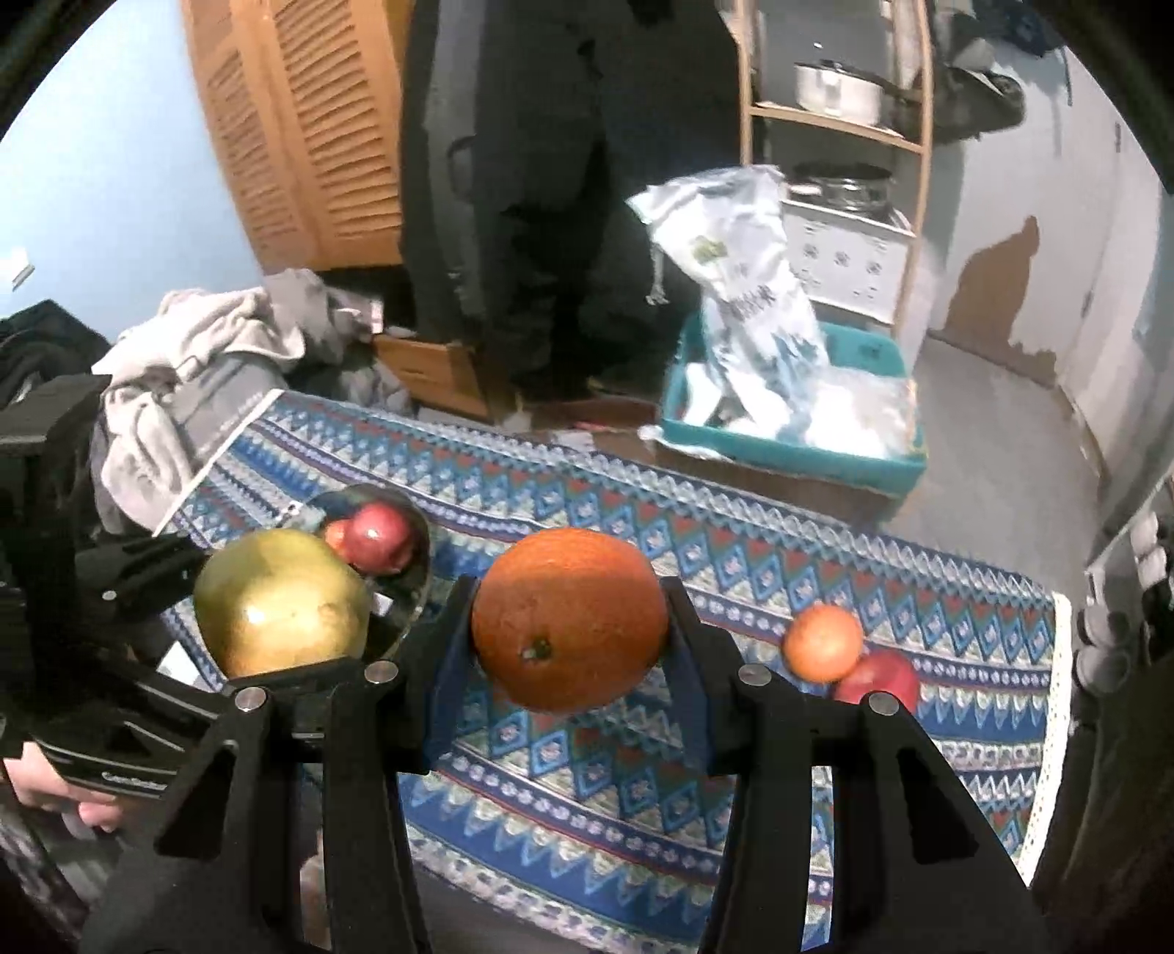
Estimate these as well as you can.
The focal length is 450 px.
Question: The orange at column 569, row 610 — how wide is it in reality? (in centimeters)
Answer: 4.3

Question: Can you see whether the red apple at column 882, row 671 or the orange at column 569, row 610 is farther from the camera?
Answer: red apple

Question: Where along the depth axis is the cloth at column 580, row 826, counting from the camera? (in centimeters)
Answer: 25.3

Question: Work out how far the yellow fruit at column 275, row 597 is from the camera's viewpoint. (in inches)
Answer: 5.1

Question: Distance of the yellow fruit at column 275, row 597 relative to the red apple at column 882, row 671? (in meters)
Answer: 0.366

